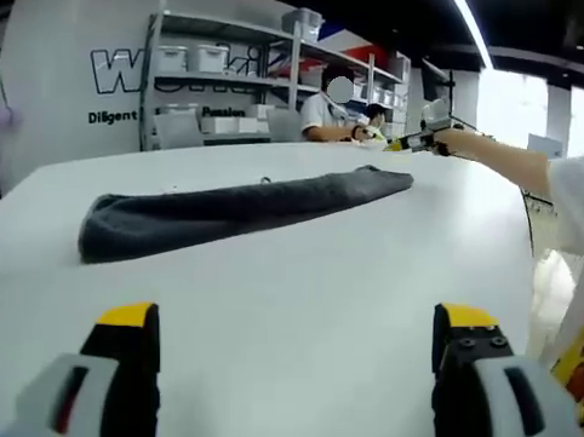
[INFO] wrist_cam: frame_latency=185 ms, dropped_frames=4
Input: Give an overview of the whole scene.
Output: A long piece of dark fabric lies on a white table, with two yellow-tipped gripper jaws in the foreground. An arm reaches in from the right holding a device, and people sit further back. Behind them, shelves hold storage bins, and there is large lettering on the wall.
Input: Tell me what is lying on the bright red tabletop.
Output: The tabletop is white; a dark cloth lies on it.
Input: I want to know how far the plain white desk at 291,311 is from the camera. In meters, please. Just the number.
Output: 0.21
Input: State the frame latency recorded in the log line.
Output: The recorded frame latency is 185 ms.
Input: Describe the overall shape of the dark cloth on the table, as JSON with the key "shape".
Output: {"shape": "long narrow strip"}
